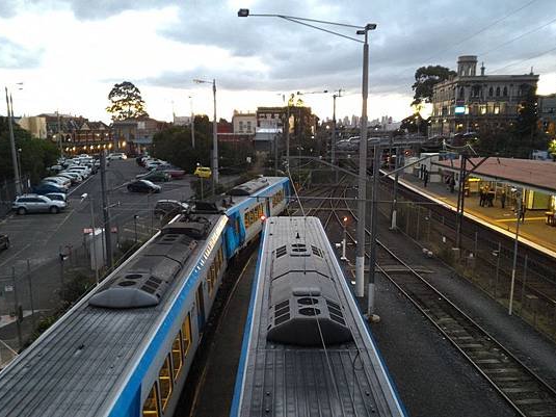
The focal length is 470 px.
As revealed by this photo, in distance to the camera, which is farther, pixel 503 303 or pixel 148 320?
pixel 503 303

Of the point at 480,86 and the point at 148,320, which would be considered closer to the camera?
the point at 148,320

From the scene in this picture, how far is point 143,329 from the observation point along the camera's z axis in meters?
8.64

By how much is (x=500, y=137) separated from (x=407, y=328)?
5396 cm

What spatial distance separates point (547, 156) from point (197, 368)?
51311 millimetres

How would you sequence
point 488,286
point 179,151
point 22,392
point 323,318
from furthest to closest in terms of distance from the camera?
1. point 179,151
2. point 488,286
3. point 323,318
4. point 22,392

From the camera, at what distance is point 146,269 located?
440 inches

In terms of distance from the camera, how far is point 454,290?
767 inches

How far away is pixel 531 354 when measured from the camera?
13.9 meters

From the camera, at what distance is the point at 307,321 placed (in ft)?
26.7

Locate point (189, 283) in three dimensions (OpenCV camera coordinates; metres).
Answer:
(-2.18, 1.85, 11.62)

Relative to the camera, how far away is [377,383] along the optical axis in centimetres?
693

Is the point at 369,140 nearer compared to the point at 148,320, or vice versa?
the point at 148,320

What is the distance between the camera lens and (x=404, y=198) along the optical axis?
4446cm

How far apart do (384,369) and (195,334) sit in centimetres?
627

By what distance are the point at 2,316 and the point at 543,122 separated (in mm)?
81029

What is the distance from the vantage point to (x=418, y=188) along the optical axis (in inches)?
1943

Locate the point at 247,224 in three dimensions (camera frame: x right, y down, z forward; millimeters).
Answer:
(-1562, 810, 24400)

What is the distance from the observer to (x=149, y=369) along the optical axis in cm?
773

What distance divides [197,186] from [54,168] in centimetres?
3328

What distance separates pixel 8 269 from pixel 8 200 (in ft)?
66.9

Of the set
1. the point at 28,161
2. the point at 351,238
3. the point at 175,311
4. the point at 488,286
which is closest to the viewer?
the point at 175,311

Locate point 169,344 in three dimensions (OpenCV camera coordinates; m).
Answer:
(-2.13, 2.69, 9.31)
